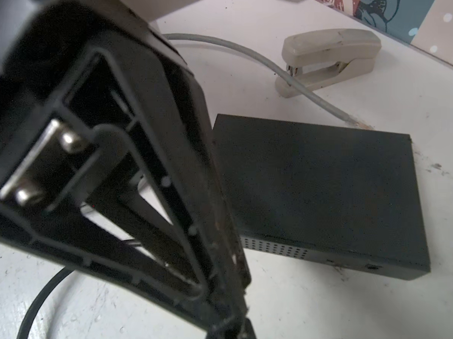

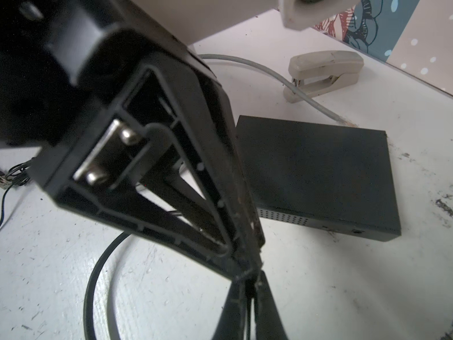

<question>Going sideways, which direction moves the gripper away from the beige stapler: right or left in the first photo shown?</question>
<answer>left</answer>
